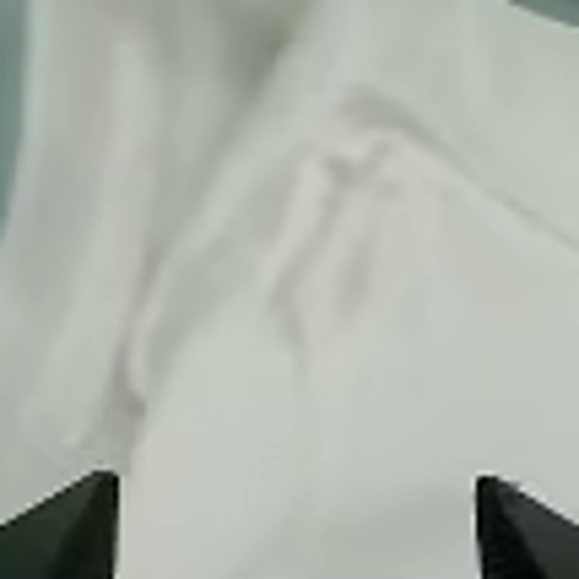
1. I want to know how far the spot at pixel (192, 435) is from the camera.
Approximately 314 mm.
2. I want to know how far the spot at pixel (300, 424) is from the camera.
Approximately 335 mm.
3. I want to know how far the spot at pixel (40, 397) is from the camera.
Approximately 280 mm.
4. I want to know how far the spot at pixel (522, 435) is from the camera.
Approximately 397 mm.
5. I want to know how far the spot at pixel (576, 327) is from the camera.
Approximately 392 mm.
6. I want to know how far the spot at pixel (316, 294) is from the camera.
Approximately 320 mm.
